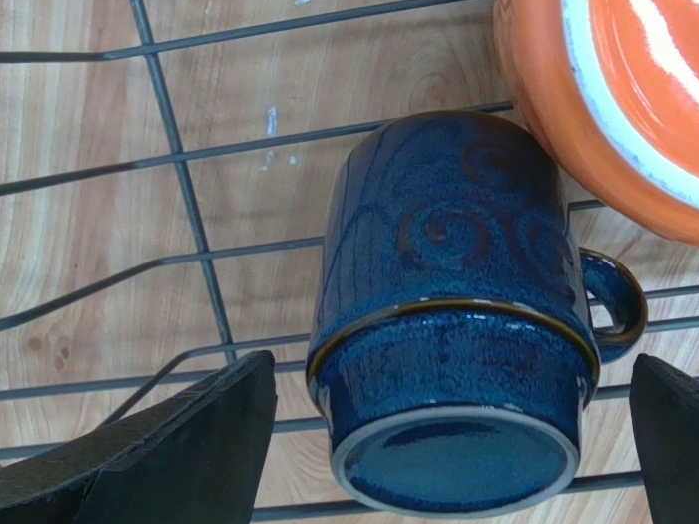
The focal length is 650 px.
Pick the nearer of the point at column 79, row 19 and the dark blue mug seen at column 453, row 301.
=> The dark blue mug seen at column 453, row 301
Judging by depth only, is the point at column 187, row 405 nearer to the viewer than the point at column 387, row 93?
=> Yes
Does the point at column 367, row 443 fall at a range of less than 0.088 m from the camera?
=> No
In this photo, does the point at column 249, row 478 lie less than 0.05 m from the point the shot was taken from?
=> No
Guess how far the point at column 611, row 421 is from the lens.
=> 0.223 m
